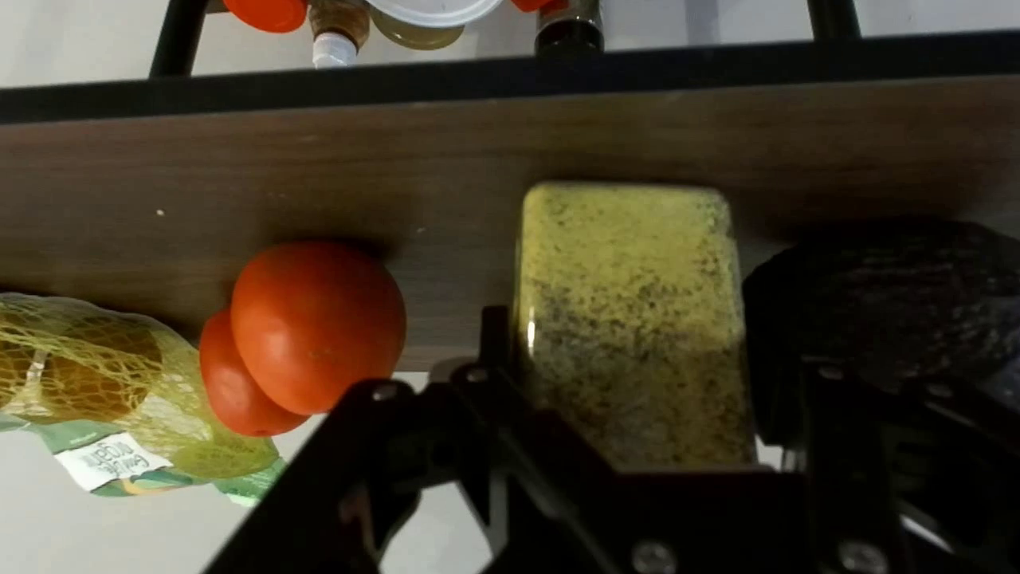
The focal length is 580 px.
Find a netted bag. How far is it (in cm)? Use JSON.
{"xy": [97, 365], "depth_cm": 26.5}
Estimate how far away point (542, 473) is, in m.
0.087
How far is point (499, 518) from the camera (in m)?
0.105
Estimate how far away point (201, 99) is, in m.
0.139
